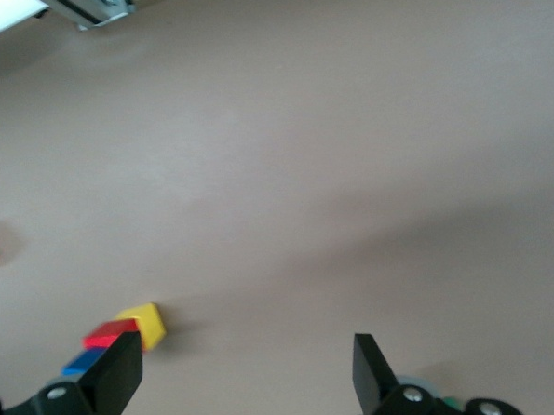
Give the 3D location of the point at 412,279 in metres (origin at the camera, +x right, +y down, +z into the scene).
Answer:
(0.183, 0.097, 0.483)

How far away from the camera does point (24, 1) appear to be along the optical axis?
0.409 metres

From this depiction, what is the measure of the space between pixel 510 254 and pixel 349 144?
10.01 inches

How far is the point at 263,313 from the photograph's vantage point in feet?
1.671

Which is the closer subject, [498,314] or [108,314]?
[498,314]

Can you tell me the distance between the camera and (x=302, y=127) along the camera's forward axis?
1.542 feet

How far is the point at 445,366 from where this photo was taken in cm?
49.4

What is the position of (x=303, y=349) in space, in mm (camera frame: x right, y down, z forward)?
(37, 203, 511)

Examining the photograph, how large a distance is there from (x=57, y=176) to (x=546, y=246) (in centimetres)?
67.0

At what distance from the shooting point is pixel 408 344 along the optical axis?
49.5 centimetres

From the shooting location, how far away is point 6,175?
1.704 ft

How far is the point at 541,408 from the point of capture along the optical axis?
0.489 meters

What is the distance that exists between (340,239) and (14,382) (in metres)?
0.565

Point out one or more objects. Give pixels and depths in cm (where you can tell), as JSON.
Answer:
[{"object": "yellow cube", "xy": [148, 323], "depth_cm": 49.7}, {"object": "blue cube", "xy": [84, 363]}, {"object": "red cube", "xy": [110, 333]}]

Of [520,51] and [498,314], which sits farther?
[498,314]

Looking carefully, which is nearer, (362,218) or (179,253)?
(362,218)

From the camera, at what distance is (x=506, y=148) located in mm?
449

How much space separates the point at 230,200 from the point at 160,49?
219 mm
